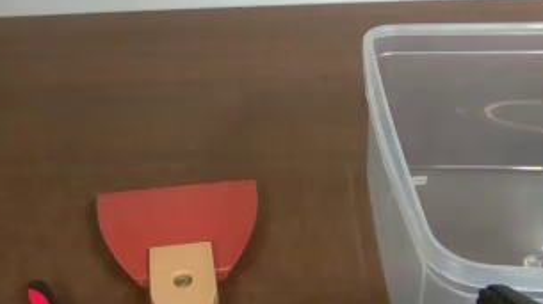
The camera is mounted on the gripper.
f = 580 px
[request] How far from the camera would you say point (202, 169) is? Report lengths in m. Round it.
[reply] Depth: 0.39 meters.
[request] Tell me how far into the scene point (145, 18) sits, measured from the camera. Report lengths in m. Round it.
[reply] 0.60 meters or so.
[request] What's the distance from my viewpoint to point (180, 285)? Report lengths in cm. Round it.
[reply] Point (180, 285) sits about 30 centimeters away.
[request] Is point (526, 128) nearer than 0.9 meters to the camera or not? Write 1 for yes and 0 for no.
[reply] 1
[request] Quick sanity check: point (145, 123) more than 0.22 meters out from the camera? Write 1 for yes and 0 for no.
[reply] 1
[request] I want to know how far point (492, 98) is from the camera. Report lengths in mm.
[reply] The depth is 350 millimeters.
